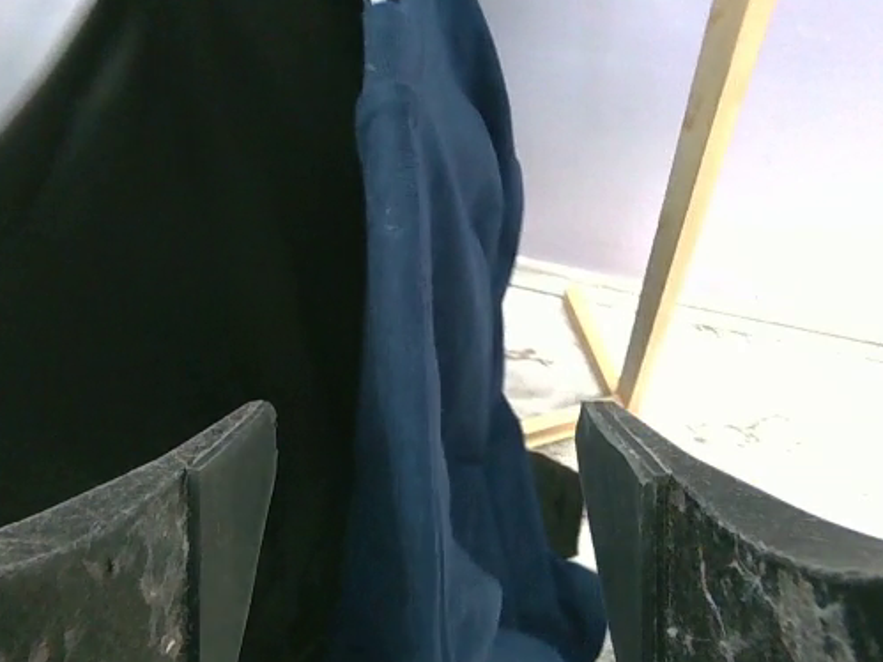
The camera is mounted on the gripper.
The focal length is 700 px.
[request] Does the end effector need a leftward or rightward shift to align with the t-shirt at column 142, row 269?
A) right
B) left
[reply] B) left
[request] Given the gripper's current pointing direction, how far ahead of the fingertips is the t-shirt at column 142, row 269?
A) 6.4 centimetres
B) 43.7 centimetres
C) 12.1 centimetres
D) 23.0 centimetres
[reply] C) 12.1 centimetres
